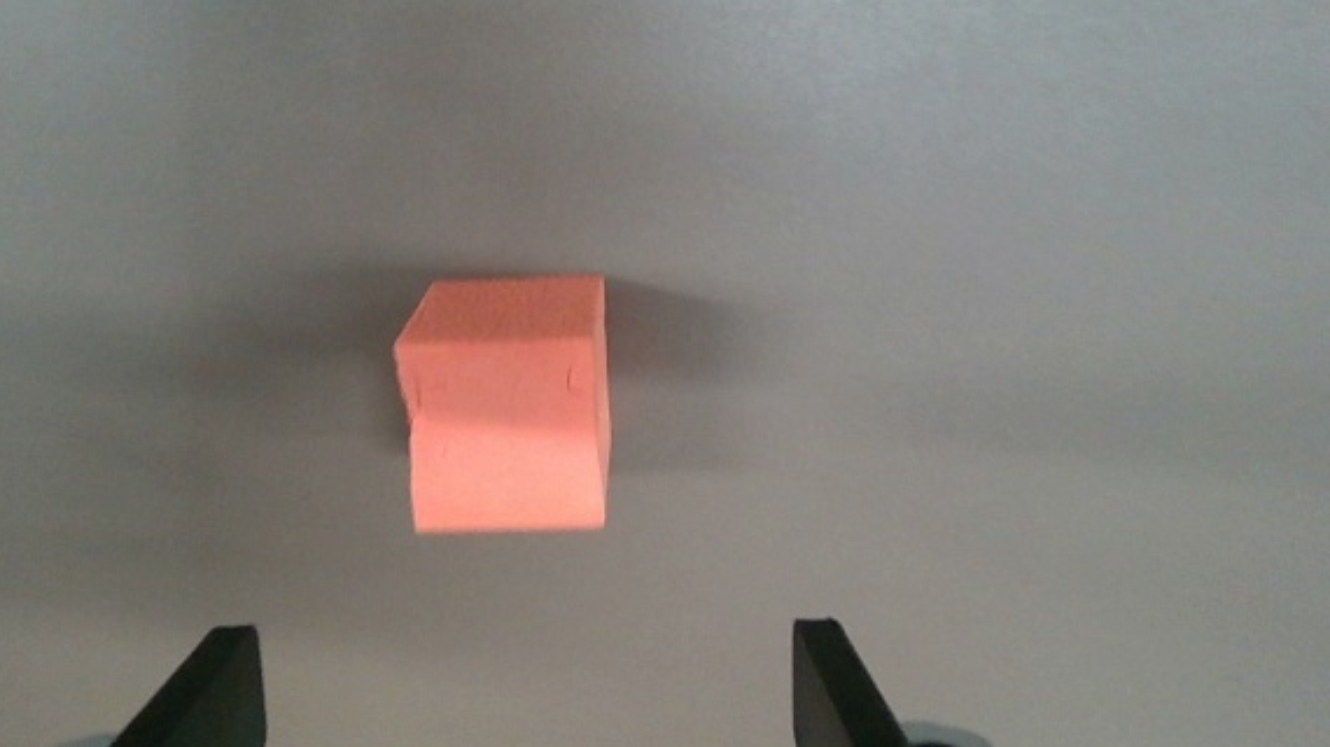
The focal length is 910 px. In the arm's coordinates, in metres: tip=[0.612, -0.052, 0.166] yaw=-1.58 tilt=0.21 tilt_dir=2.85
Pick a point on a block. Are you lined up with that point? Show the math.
Block: pixel (507, 405)
Going straight down, the gripper lands at: (570, 398)
Error right in the picture ≈ -0.018 m
Error up in the picture ≈ -0.002 m
Picture right, in the arm's axes = (cos(yaw), sin(yaw)) = (cos(-1.58), sin(-1.58)) = (-0.009, -1.000)
Picture up, in the arm's axes = (-sin(yaw), cos(yaw)) = (1.000, -0.009)
Move = error right * picture right + error up * picture up = -0.018 * (-0.009, -1.000) + (-0.002) * (1.000, -0.009) = (-0.002, 0.018) m
Target = tip + move = (0.612, -0.052) + (-0.002, 0.018) = (0.610, -0.034) m
Length of the move = sqrt((-0.002)^2 + 0.018^2) = 0.018 m
Lined up (within 0.02 m)? 0.018 < 0.02, so yes
